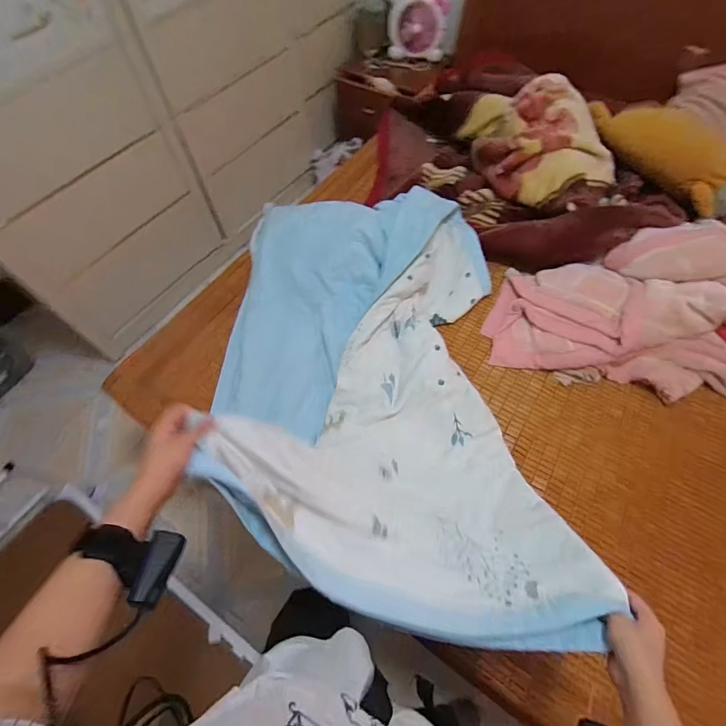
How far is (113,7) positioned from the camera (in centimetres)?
109.7

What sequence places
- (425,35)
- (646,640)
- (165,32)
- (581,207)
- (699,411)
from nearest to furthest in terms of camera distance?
(646,640) < (699,411) < (581,207) < (165,32) < (425,35)

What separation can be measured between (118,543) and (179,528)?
89.0 cm

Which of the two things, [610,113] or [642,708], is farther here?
[610,113]

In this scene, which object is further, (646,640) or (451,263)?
(451,263)

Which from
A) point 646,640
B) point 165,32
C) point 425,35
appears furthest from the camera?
point 425,35

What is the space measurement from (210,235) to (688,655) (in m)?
1.917

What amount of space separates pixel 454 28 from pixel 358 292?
1587 mm

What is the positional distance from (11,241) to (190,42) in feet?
2.880

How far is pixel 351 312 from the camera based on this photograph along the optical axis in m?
1.006

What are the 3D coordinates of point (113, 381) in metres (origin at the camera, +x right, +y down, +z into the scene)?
(-0.623, 0.046, 0.970)

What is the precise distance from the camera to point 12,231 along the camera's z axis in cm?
106.7

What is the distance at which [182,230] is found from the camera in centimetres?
150.8

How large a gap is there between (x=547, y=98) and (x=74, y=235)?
1511mm

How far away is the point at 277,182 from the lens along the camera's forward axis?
1918 millimetres

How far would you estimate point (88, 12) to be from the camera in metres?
1.054

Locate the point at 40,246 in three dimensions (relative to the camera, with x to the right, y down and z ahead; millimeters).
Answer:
(-953, -344, 1150)

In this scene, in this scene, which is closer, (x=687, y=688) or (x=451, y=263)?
(x=687, y=688)

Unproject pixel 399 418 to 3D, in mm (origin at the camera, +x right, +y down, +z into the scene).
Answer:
(85, 128, 895)

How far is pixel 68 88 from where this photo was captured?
3.490 feet

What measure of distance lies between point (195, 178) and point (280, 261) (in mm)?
776

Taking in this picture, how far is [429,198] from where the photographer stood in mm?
1097

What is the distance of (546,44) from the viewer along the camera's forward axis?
5.253 ft
